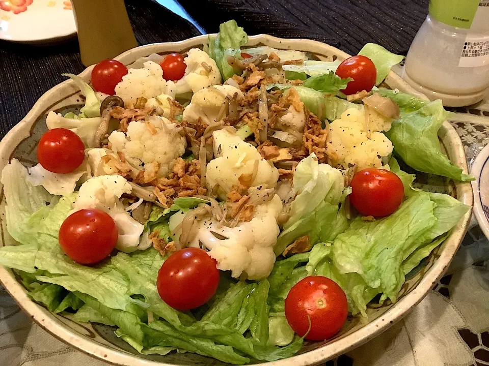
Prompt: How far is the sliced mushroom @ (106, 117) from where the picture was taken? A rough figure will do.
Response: 31 cm, roughly.

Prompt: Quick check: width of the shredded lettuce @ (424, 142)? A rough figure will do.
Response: Somewhere near 4 cm.

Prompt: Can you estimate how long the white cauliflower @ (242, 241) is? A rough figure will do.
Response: It measures roughly 5 cm.

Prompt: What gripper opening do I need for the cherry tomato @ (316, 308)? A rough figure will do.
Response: That'd be about 3 cm.

